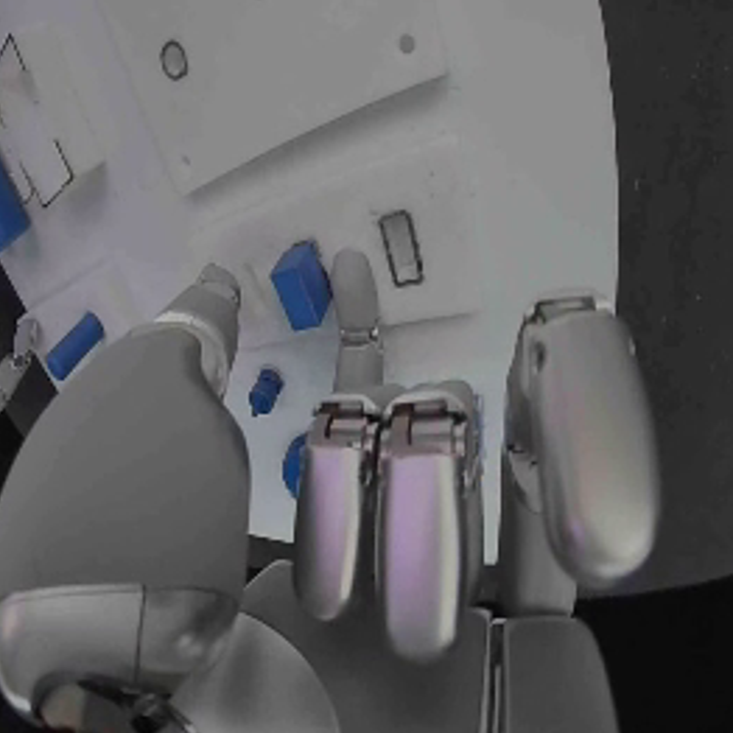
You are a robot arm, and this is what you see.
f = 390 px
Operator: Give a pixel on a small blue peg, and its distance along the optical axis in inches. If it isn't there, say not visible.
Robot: (297, 281), 5.0 inches
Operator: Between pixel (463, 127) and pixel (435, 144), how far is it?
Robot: 0.4 inches
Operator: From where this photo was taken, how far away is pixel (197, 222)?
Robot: 5.9 inches
